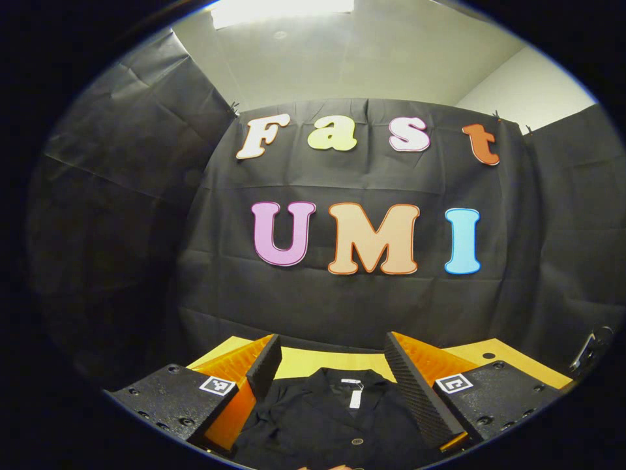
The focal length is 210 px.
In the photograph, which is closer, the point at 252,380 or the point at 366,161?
the point at 252,380

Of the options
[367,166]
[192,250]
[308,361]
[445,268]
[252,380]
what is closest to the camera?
[252,380]

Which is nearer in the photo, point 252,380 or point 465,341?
point 252,380

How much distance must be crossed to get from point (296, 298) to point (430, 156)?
0.880 m

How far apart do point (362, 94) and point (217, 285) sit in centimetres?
185.3

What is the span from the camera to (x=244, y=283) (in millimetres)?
887

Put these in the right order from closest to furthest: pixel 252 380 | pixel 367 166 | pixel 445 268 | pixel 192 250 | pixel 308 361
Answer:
pixel 252 380, pixel 308 361, pixel 445 268, pixel 367 166, pixel 192 250

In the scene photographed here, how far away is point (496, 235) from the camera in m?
0.585

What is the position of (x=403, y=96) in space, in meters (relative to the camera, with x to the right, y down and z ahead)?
(0.716, -1.338, 1.235)

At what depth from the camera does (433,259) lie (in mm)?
677

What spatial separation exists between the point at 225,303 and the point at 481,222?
1211 mm

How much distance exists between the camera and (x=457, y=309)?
622 millimetres

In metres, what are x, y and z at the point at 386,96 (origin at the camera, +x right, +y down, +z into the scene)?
(0.574, -1.331, 1.278)

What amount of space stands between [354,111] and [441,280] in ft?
3.109

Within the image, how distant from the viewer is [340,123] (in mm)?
854

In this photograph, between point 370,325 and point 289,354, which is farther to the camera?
point 370,325

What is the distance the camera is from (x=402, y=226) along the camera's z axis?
0.718 m

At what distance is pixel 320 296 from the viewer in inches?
30.92

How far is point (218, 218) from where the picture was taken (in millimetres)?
987

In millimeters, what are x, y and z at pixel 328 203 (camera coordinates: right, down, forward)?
(60, -141, 819)

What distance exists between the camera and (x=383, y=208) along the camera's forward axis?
0.749m

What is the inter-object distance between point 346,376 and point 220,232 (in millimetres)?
895

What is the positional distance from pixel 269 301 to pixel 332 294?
282 millimetres
